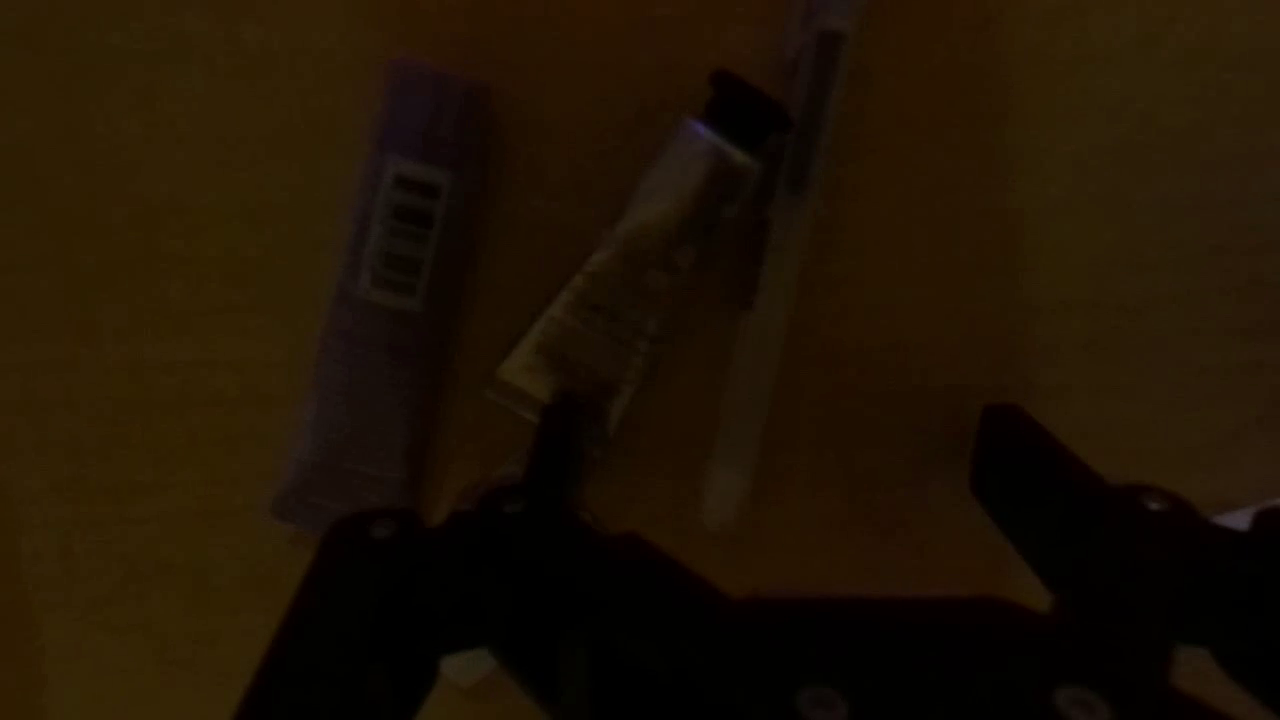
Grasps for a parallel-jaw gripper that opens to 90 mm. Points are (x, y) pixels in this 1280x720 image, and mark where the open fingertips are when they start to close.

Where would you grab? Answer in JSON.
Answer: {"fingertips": [[281, 280], [508, 364]]}

